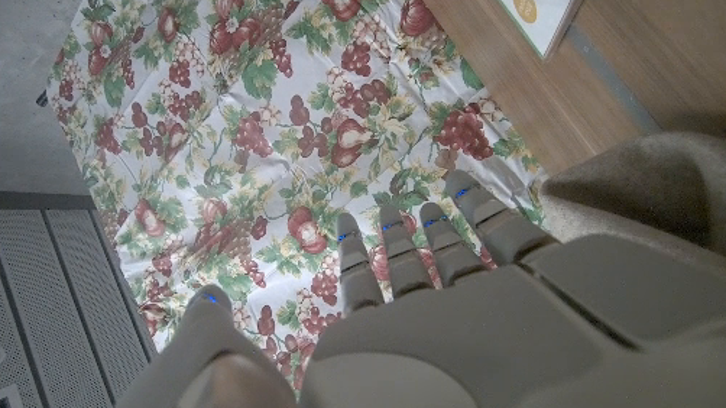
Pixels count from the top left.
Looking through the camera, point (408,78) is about fifty-eight centimetres away.
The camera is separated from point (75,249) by one hundred eighteen centimetres.
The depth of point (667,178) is twenty-one centimetres.
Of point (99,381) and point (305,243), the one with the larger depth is point (99,381).
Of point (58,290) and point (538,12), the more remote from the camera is point (58,290).
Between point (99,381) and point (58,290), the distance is thirty-five centimetres.
